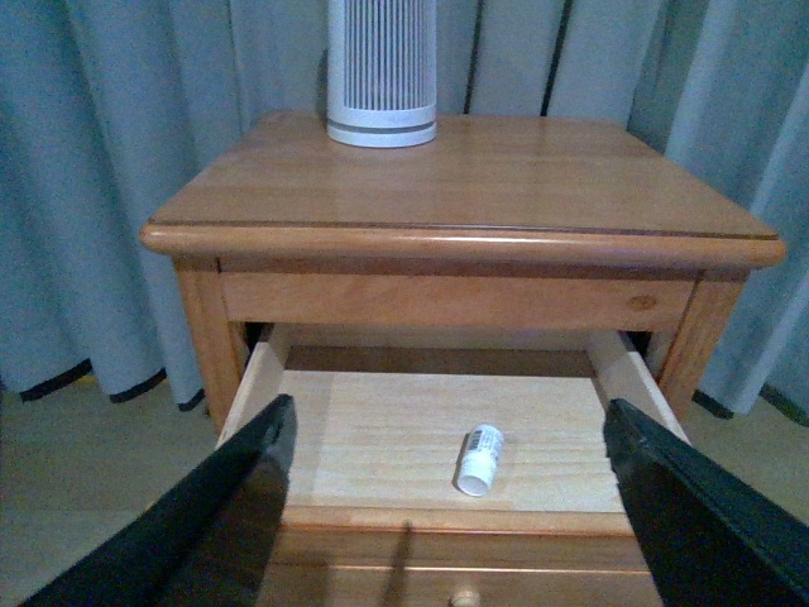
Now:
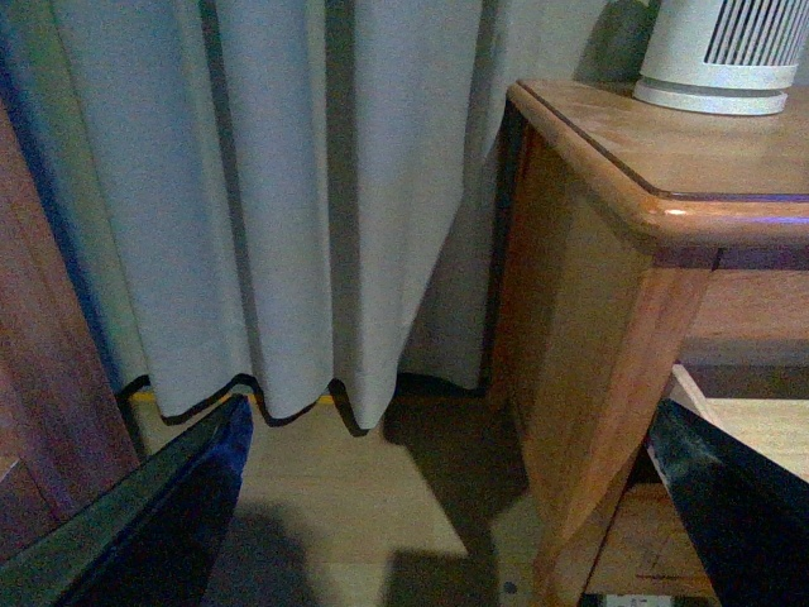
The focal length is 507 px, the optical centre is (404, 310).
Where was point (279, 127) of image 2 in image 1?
hidden
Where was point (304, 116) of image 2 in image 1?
hidden
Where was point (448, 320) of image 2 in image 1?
hidden
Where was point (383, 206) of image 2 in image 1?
hidden
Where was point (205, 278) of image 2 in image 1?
hidden
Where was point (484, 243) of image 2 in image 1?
hidden
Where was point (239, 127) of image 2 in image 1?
hidden
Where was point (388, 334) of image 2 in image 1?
hidden
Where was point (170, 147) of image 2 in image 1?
hidden
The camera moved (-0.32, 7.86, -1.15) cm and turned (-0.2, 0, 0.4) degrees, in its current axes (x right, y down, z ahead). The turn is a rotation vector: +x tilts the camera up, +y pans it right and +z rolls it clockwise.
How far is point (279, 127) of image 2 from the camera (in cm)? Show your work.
Same point in image 1: hidden, so can't triangulate
Estimated depth ~ 54.3 cm
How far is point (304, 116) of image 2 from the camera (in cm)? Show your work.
Same point in image 1: hidden, so can't triangulate
Estimated depth ~ 55.4 cm
